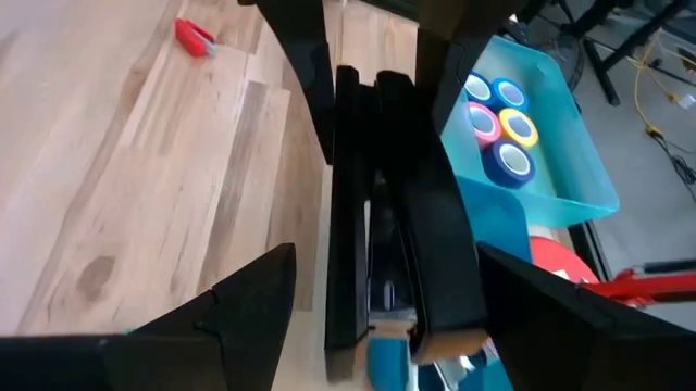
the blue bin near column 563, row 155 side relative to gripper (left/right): right
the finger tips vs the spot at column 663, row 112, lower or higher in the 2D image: lower
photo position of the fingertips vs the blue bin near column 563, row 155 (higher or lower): lower
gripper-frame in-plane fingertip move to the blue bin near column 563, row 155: right by 26.4 cm, down by 5.6 cm
